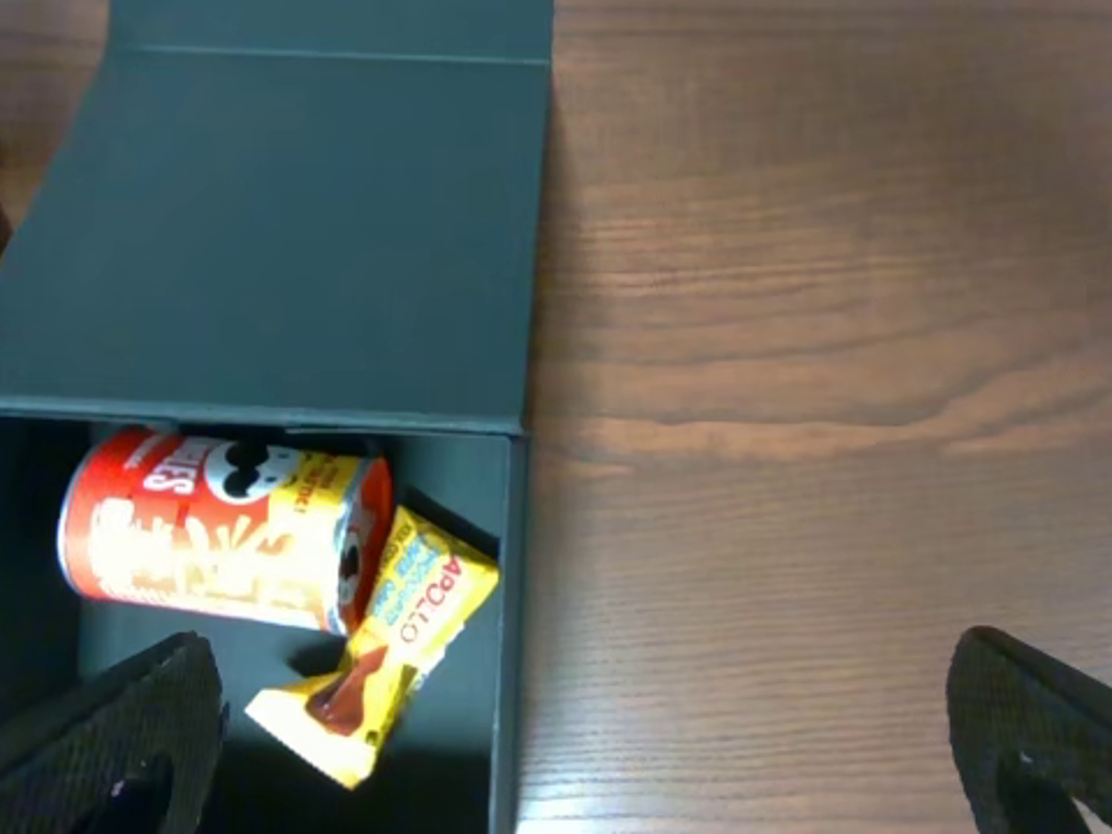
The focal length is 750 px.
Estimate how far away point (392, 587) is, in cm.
30.8
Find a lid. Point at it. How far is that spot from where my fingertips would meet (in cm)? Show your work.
Where the fingertips would meet: at (570, 689), depth ≈ 9.5 cm
Lid: at (267, 274), depth ≈ 28.0 cm
Forward = object depth − fingertip depth = 28.0 − 9.5 = 18.5 cm
Right of the fingertips ≈ -11.4 cm
Down from the fingertips ≈ -8.7 cm
Distance = √(forward² + right² + down²) = √(18.5² + (-11.4)² + (-8.7)²) = 23.4 cm
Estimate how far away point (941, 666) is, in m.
0.33
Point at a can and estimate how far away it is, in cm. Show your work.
Pixel: (225, 529)
Edges: (212, 613), (236, 441)
Size in the image = √((236 − 212)² + (613 − 441)²) = 174 px
Actual size ≈ 6.3 cm
Distance = focal length × actual size / size in the image = 750 × 6.3 / 174 = 27.2 cm
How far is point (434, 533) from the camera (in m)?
0.32
